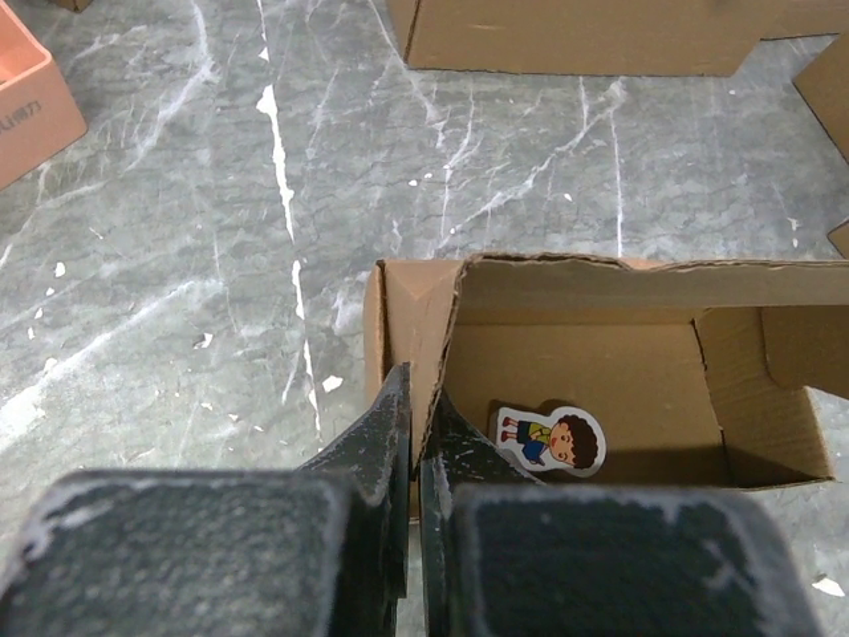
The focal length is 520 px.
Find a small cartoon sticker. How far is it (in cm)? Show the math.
Location: (564, 441)
Edges: (551, 413), (551, 470)
Span in the image = 470 − 413 = 57 px
Real span ≈ 2.5 cm
Depth = focal length × real span / span in the image = 520 × 2.5 / 57 = 22.8 cm
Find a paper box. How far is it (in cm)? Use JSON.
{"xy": [791, 23], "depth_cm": 41.2}
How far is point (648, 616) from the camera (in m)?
0.030
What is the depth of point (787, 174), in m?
0.360
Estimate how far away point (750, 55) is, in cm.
40.8
